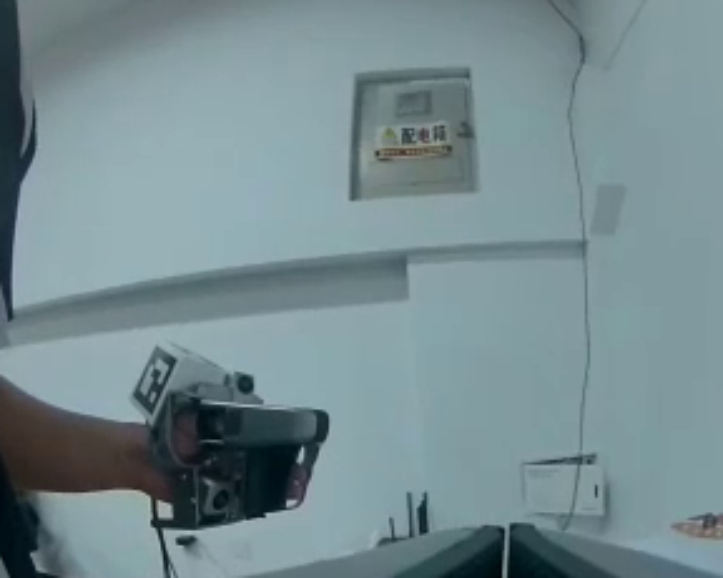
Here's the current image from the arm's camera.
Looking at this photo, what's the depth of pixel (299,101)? The range from the camera to pixel (299,101) is 5.3ft.
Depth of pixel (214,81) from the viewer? The picture puts pixel (214,81) at a depth of 5.8ft.
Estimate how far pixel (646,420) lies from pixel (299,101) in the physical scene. Pixel (299,101) and pixel (646,420) are 5.9ft apart.
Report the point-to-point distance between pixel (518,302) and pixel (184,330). The distance of pixel (518,302) from pixel (184,330) is about 4.6ft.
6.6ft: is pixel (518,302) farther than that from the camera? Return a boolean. false
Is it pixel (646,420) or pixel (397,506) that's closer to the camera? Measured from the camera, the closer of pixel (646,420) and pixel (397,506) is pixel (646,420).
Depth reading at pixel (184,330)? From the lens, pixel (184,330) is about 5.6ft away.
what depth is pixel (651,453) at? Looking through the camera, pixel (651,453) is about 2.8ft away.
